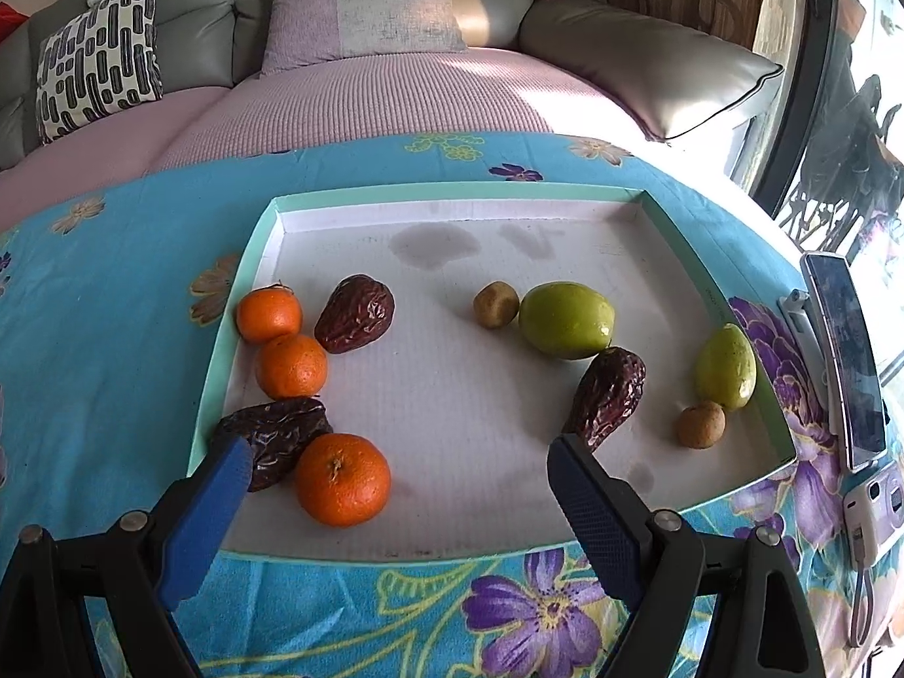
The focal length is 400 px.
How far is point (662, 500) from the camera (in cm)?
14.8
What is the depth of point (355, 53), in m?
0.627
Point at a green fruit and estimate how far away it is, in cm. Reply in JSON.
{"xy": [563, 319], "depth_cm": 18.3}
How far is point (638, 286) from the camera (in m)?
0.233
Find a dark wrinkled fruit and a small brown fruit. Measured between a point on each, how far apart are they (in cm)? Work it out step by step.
Dark wrinkled fruit: at (360, 307), depth ≈ 19.7 cm
Small brown fruit: at (495, 305), depth ≈ 20.6 cm
Offset in the image plane ≈ 7.0 cm
Depth offset = 20.6 - 19.7 = 0.9 cm
Total distance = √(offset in the image plane² + depth offset²) = √(7.0² + 0.9²) = 7.1 cm
